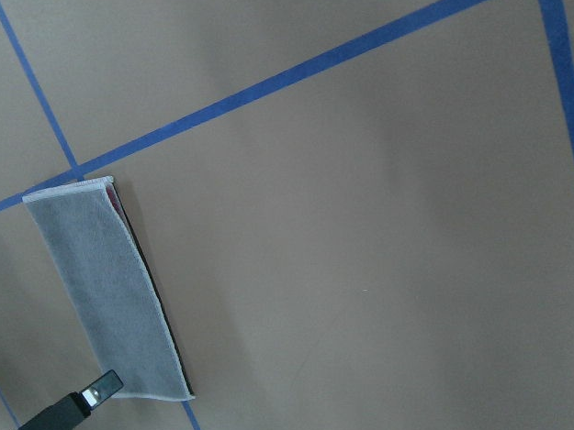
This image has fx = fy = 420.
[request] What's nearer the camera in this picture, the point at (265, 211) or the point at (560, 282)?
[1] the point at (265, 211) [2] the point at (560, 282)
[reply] [2] the point at (560, 282)
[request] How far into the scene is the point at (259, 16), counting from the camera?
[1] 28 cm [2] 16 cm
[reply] [1] 28 cm
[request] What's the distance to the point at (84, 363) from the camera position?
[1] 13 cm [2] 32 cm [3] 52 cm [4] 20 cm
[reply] [3] 52 cm
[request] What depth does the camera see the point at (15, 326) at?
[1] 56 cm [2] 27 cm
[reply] [1] 56 cm
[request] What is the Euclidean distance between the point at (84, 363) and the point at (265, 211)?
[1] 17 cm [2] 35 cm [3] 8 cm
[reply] [2] 35 cm
